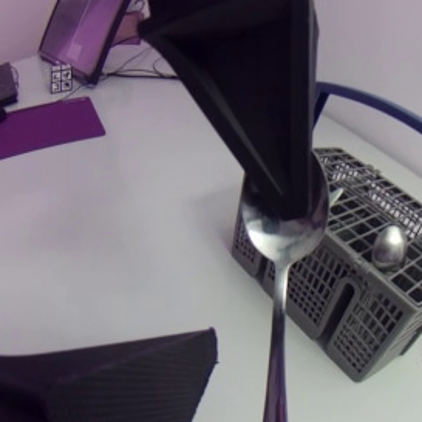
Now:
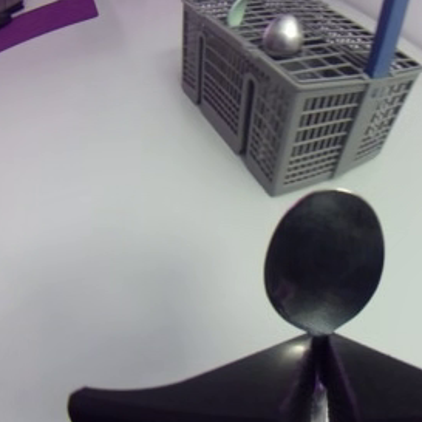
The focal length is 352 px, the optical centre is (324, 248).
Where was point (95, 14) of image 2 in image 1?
[102, 132]
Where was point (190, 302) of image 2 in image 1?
out of view
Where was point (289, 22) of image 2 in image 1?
[395, 233]
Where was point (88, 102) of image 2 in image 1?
[129, 262]
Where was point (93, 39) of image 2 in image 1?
[108, 167]
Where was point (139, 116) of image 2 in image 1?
[196, 289]
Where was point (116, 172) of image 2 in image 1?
hidden
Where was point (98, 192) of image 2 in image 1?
hidden
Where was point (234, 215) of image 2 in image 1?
[329, 406]
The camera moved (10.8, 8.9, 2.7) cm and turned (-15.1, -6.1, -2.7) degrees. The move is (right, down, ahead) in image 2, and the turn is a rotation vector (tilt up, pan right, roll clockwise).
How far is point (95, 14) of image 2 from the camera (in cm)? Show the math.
Match in image 1: (102, 132)
Lens distortion: too large to triangulate
Estimated depth ≈ 46.3 cm
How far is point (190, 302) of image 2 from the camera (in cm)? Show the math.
Match in image 1: out of view, so can't triangulate
Estimated depth ≈ 23.8 cm
